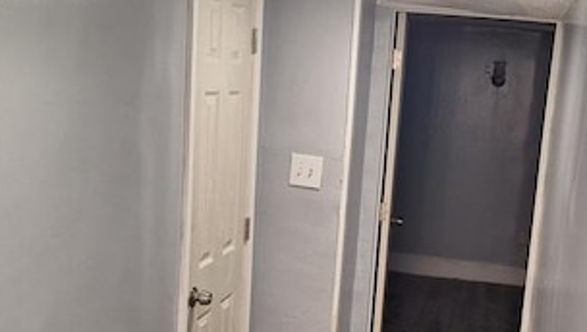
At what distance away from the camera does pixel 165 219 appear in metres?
2.54

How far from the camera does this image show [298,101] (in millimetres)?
3520

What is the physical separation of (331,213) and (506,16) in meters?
1.33

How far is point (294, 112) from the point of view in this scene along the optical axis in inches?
139

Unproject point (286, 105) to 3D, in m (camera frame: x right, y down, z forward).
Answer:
(-0.02, -0.26, 3.53)

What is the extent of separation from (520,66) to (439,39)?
0.69m

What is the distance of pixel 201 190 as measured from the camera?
2.88m

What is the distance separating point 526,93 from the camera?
6.31 meters

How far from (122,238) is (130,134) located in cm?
29

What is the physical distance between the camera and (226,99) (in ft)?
10.1

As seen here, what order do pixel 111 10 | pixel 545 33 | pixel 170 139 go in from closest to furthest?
pixel 111 10 → pixel 170 139 → pixel 545 33

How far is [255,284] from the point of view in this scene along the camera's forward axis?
3640mm

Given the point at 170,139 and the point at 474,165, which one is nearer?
the point at 170,139

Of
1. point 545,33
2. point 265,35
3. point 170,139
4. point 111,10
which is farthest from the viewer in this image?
point 545,33

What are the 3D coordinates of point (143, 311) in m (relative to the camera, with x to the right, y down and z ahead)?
(-0.45, 0.44, 2.44)

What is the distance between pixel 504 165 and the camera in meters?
6.47

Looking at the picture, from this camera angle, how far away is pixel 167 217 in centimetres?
256

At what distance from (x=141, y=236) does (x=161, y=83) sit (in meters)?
0.45

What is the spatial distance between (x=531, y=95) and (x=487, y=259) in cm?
146

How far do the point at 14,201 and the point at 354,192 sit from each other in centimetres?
221

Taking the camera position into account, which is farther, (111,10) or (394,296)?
(394,296)

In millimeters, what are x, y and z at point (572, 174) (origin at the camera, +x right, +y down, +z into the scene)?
(827, 24, 2289)

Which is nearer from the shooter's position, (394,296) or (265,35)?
(265,35)
